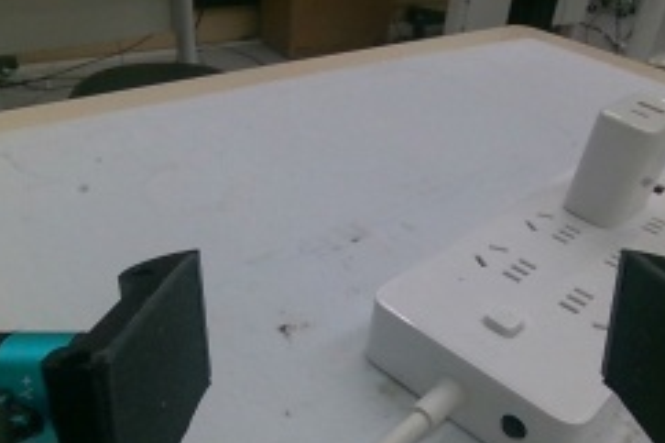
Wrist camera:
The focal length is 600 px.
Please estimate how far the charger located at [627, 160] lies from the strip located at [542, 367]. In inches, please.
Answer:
Around 4.7 inches
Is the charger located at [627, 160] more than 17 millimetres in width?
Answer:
Yes
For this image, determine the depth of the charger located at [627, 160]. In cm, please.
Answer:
Around 26.4 centimetres
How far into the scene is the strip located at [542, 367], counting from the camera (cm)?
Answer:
Around 19.9 centimetres
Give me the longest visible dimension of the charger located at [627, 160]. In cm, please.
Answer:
Around 6.4 centimetres
